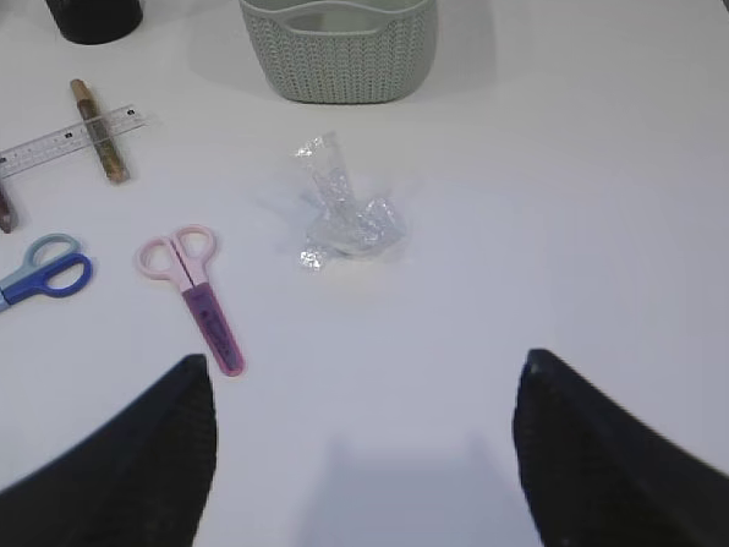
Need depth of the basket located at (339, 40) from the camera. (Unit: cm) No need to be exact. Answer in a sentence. The basket located at (339, 40) sits 43 centimeters from the camera.
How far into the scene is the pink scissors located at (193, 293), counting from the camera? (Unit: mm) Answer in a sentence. The range from the camera to the pink scissors located at (193, 293) is 391 millimeters.
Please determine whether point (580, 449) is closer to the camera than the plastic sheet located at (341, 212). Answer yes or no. Yes
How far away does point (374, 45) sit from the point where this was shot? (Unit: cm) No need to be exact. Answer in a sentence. From the lens, point (374, 45) is about 44 centimeters away.
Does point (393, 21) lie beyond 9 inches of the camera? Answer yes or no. Yes
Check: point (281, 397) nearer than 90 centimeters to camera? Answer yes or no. Yes
